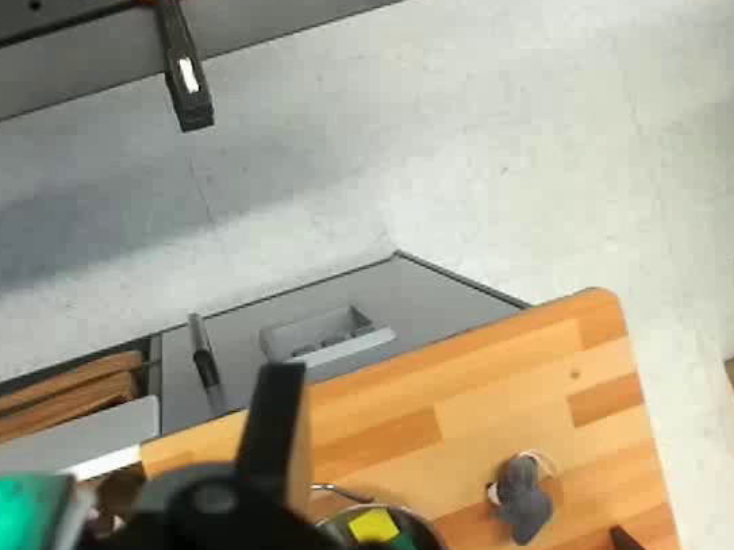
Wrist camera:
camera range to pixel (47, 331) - 4ft
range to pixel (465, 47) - 4ft
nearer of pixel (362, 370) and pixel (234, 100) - pixel (362, 370)
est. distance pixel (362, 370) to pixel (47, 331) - 2ft
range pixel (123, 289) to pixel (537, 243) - 2ft
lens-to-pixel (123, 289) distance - 4ft
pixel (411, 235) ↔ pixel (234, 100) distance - 1ft
